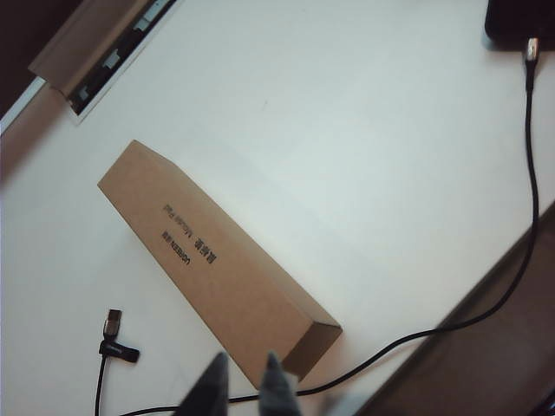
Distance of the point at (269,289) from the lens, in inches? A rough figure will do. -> 12 inches
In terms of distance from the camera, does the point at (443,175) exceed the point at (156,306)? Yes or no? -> no
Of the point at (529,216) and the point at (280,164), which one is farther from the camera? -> the point at (280,164)
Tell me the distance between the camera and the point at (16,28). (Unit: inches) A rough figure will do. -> 23 inches
